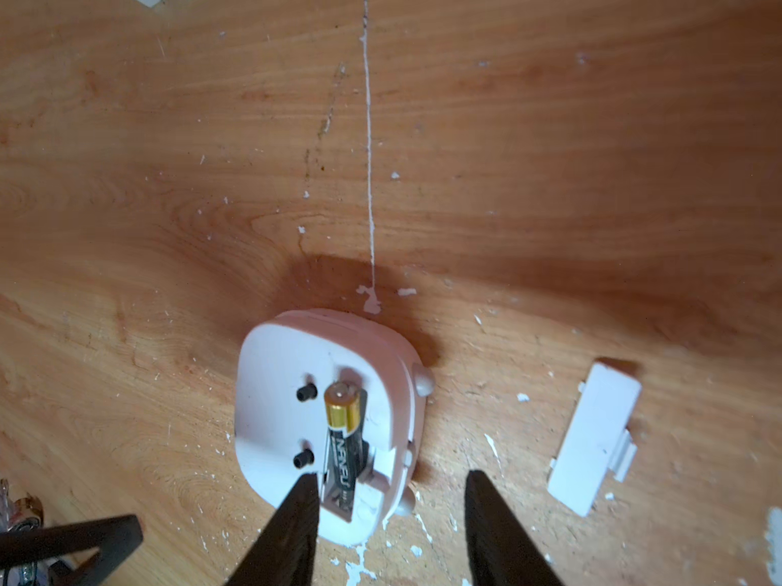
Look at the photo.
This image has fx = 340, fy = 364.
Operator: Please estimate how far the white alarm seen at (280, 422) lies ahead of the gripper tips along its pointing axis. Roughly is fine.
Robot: It's 6 centimeters.
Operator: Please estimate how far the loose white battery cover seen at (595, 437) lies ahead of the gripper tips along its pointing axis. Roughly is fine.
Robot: It's 4 centimeters.
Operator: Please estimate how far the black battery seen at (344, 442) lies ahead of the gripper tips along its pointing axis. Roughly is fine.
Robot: It's 4 centimeters.
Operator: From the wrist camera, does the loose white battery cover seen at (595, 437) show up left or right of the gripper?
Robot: I'd say right.
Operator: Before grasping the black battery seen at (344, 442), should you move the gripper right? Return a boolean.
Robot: false
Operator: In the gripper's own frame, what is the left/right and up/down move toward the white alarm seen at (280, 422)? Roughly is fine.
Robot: You'd move 6 centimeters to the left and 4 centimeters down.
